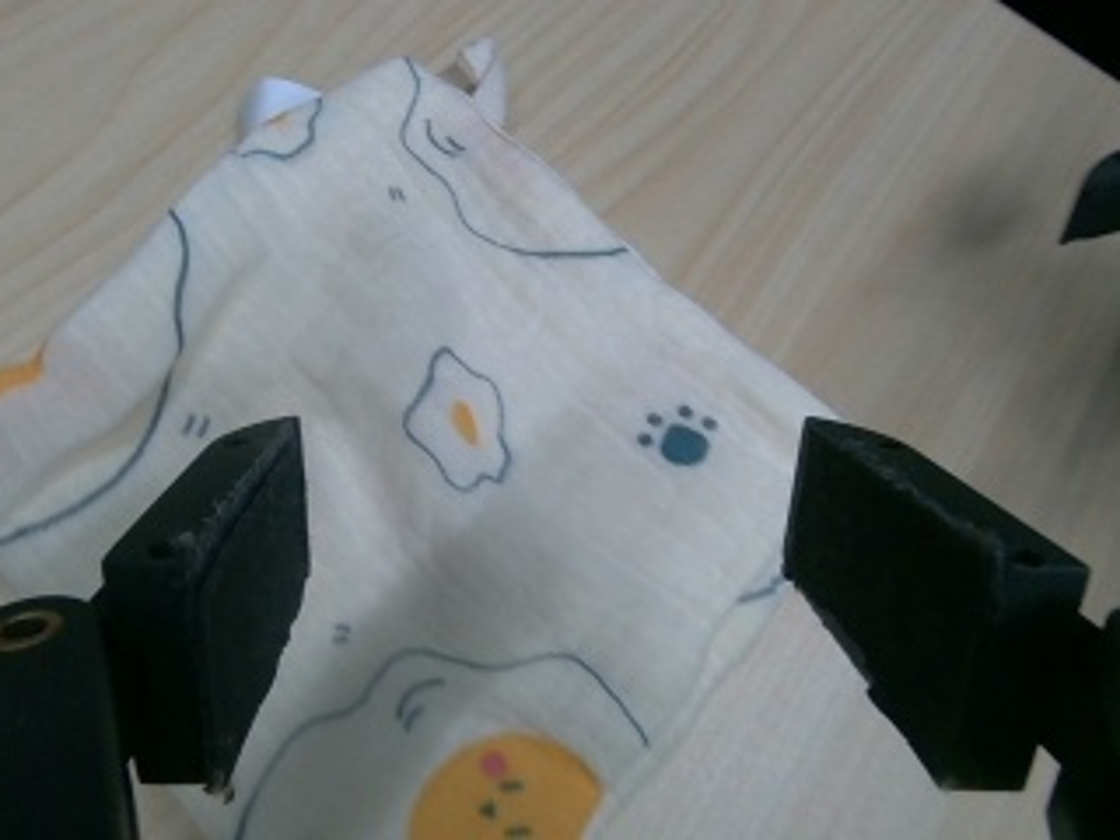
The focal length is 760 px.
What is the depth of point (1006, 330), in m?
0.216
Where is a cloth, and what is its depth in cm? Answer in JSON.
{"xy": [383, 288], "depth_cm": 16.7}
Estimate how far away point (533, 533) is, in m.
0.155
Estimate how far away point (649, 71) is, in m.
0.230
